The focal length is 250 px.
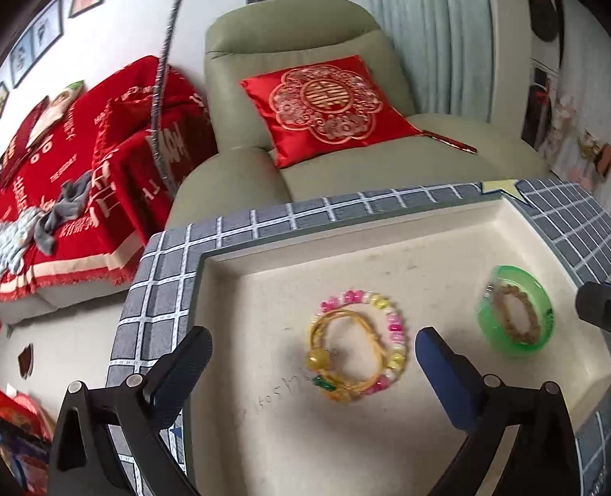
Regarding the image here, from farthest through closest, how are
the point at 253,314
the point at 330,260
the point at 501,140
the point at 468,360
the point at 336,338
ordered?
the point at 501,140 > the point at 330,260 > the point at 253,314 > the point at 336,338 > the point at 468,360

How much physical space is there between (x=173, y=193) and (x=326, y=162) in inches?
14.51

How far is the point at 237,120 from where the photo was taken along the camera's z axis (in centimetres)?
72.1

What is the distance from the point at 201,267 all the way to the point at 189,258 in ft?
0.236

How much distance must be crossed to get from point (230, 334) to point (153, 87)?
124.9cm

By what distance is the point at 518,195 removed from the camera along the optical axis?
23.6cm

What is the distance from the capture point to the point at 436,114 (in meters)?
0.707

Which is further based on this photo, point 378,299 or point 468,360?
point 378,299

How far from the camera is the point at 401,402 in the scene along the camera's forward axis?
4.46 inches

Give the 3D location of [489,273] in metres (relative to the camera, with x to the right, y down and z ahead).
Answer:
(0.154, 0.020, 0.163)

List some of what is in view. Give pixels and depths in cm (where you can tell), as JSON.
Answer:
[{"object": "white tray floor", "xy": [279, 396], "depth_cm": 12.8}, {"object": "translucent green plastic bangle", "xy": [516, 310]}]

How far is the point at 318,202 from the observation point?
26.1 cm

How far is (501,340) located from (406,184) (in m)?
0.376

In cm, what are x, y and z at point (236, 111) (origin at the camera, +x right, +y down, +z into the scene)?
(-23.3, -45.6, 70.9)

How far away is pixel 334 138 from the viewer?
0.574 m

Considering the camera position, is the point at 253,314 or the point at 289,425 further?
the point at 253,314

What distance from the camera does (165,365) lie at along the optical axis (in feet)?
0.236

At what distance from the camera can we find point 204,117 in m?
0.985
